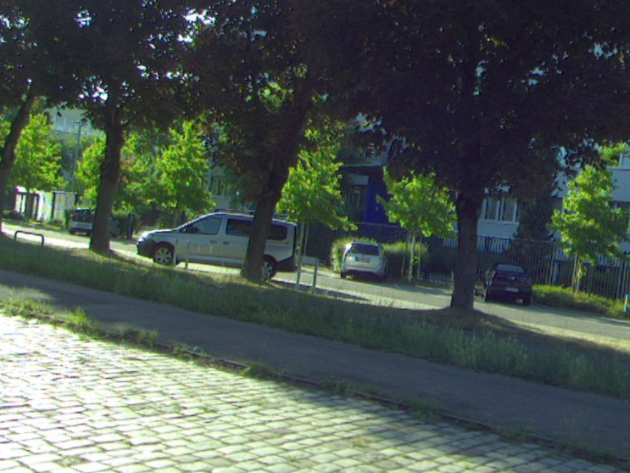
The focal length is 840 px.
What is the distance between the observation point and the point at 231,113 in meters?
19.1

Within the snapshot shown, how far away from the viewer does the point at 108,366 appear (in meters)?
8.27

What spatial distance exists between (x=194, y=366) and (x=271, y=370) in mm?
834

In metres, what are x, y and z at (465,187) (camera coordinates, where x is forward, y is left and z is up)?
(15.36, -2.82, 0.88)

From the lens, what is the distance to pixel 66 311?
11641mm

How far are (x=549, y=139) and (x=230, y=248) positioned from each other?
43.2 ft

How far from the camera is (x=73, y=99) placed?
24.1 meters

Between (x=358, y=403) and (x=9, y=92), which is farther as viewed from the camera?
(x=9, y=92)

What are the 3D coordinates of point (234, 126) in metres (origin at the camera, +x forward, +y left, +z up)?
(20.22, 1.81, 2.48)

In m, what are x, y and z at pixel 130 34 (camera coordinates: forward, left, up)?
(24.84, 5.10, 5.46)

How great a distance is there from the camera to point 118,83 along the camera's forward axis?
22980 mm

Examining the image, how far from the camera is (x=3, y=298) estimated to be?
40.6 ft

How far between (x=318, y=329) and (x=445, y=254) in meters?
40.5

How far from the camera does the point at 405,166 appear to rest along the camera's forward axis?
15610mm

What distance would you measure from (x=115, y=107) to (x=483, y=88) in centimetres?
1311

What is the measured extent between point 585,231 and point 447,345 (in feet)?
62.9

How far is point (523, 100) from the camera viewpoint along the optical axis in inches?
637

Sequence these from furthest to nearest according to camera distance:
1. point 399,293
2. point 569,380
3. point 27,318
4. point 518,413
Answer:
point 399,293 → point 27,318 → point 569,380 → point 518,413

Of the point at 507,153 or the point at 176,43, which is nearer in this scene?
the point at 507,153

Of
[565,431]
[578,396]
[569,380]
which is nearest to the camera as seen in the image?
[565,431]

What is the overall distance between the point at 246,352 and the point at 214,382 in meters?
1.47

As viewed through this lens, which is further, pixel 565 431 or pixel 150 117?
pixel 150 117

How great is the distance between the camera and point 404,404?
7398 millimetres
